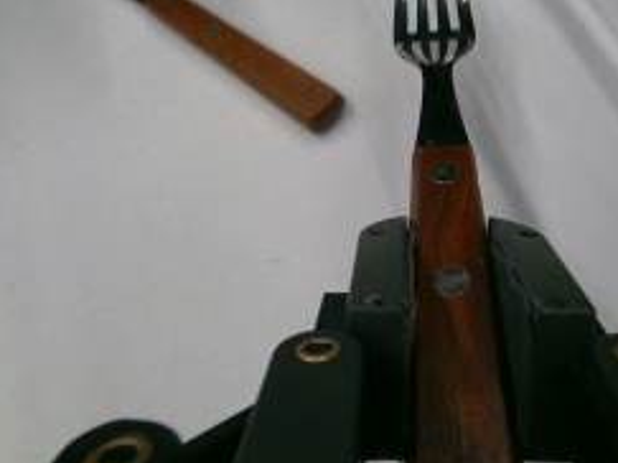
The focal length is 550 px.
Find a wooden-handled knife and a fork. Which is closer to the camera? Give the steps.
Wooden-handled knife: at (291, 87), depth: about 19.0 cm
Fork: at (433, 44), depth: about 16.7 cm
Depths: 16.7 < 19.0
Answer: fork
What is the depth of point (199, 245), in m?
0.178
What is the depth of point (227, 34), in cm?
20.4
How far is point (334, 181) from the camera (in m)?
0.183
